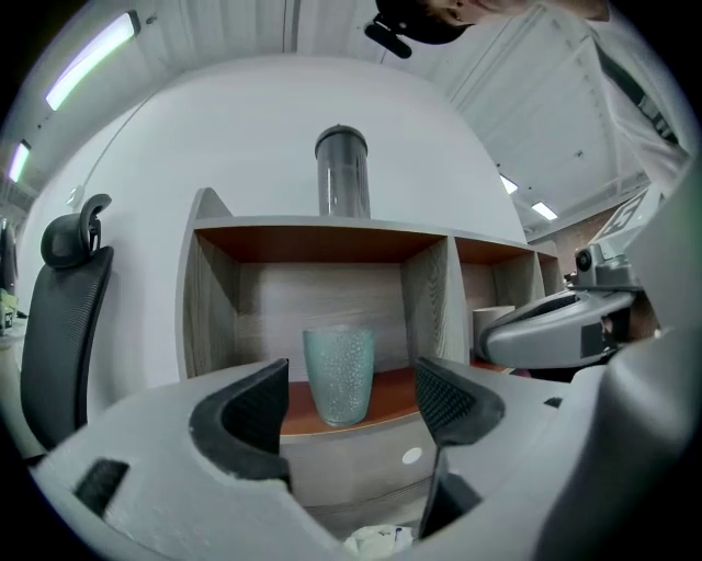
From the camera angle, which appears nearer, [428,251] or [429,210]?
[428,251]

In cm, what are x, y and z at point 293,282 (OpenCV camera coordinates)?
(-9.8, 0.4, 26.7)

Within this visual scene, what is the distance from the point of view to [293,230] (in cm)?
16.4

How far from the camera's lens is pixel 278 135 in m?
0.326

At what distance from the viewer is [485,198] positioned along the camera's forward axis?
46.8cm

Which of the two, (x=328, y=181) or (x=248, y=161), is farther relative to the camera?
(x=248, y=161)

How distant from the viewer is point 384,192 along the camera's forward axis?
352mm

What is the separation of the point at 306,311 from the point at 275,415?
203mm

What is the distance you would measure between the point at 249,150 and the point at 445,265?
0.481 m

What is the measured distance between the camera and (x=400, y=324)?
0.972 ft

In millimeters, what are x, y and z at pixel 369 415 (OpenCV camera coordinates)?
(18, 145, 146)

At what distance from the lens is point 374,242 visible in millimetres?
213

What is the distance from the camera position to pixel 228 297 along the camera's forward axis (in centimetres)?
20.5

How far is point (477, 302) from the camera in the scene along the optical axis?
1.155ft

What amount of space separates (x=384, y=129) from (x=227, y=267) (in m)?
0.585

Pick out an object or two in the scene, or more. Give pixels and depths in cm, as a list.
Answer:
- cup (339, 373): 13.5 cm
- dark tumbler (341, 174): 20.3 cm

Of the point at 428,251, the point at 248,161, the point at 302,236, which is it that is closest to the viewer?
the point at 302,236

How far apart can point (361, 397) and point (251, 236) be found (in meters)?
0.202
